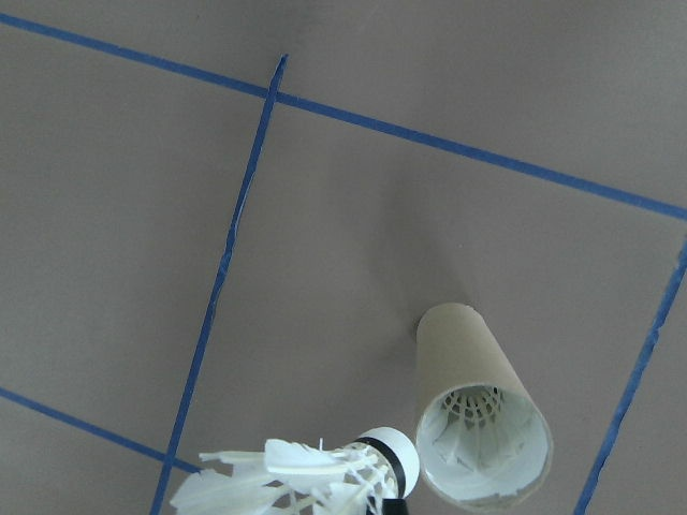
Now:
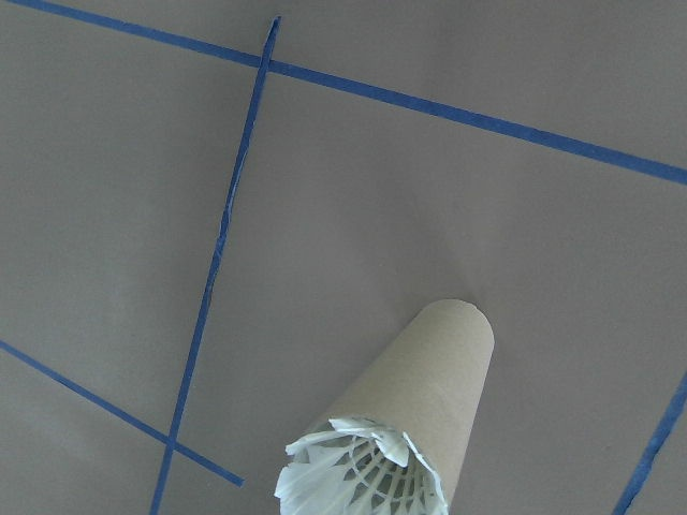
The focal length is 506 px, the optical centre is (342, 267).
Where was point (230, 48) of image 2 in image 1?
[237, 78]
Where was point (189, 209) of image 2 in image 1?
[192, 228]
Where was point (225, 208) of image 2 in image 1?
[231, 227]
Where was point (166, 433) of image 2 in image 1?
[164, 451]
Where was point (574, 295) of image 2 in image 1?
[551, 296]
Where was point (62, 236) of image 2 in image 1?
[42, 256]
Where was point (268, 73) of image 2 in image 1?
[276, 104]
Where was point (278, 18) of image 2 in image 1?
[286, 56]
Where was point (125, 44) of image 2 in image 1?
[121, 67]
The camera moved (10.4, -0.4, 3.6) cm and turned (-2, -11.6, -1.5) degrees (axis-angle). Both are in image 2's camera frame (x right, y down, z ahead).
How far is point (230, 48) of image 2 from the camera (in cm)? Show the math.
Same point in image 1: (237, 78)
Lens distortion: small
Corrected for the turn = (237, 78) rotated by (2, 11.6, 1.5) degrees = (345, 60)
Parallax in x = 345 − 230 = 115 px
Pixels from centre = 345 − 342 = 3 px
Depth = (focal length × move right − pixels from centre × move ahead) / parallax = (506 × 10.4 − 3 × 3.6) / 115 = (5262.4 − 10.8) / 115 = 5251.6 / 115 = 45.7 cm
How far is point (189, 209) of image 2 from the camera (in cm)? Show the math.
Same point in image 1: (192, 228)
Lens distortion: small
Corrected for the turn = (192, 228) rotated by (2, 11.6, 1.5) degrees = (299, 209)
Parallax in x = 299 − 189 = 110 px
Pixels from centre = 299 − 342 = -43 px
Depth = (focal length × move right − pixels from centre × move ahead) / parallax = (506 × 10.4 − (-43) × 3.6) / 110 = (5262.4 − (-154.8)) / 110 = 5417.2 / 110 = 49.2 cm
